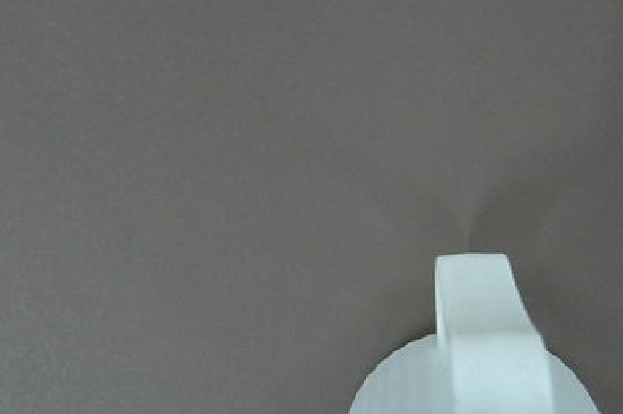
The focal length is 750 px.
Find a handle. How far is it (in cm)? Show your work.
Position in the image: (488, 336)
Edge pixels: (452, 381), (550, 369)
Size in the image = √((550 − 452)² + (381 − 369)²) = 99 px
Physical size ≈ 1.8 cm
Distance from the camera = focal length × physical size ÷ size in the image = 750 × 1.8 ÷ 99 = 13.6 cm
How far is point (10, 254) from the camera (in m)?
0.229
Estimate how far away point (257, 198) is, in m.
0.218
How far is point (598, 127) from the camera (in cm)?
20.4
